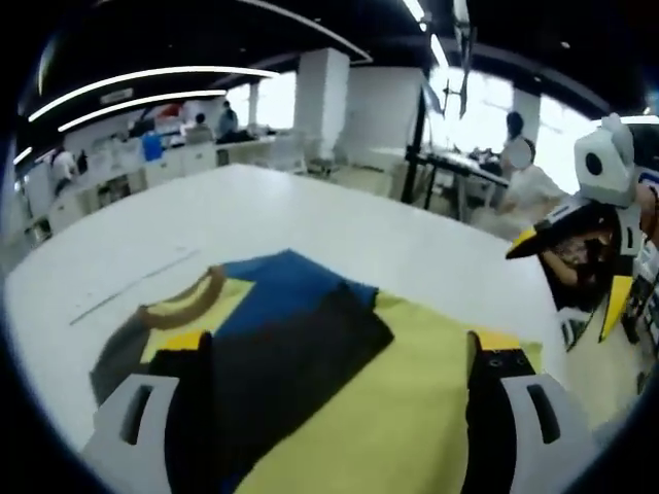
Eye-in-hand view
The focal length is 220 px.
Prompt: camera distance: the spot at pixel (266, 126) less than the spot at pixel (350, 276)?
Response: No.

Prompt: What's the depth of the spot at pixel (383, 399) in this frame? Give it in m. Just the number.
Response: 0.14

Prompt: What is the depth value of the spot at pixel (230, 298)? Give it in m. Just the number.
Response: 0.22

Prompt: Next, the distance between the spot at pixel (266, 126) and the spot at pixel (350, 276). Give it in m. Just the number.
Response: 4.51

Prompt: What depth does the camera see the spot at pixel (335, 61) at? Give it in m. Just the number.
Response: 3.17

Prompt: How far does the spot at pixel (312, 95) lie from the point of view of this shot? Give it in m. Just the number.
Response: 3.52

